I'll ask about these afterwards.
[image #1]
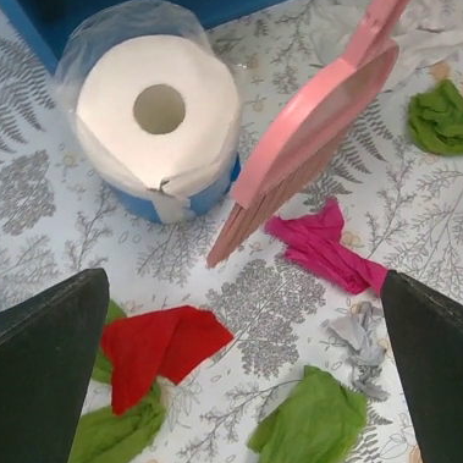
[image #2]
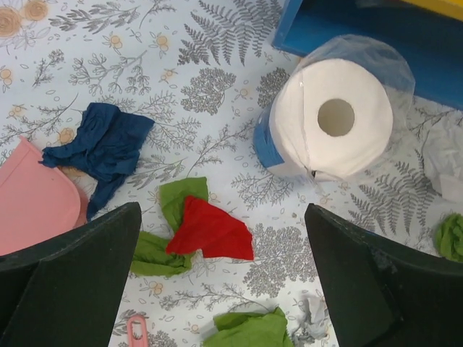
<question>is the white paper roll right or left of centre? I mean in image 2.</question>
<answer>Right</answer>
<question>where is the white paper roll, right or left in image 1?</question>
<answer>Left</answer>
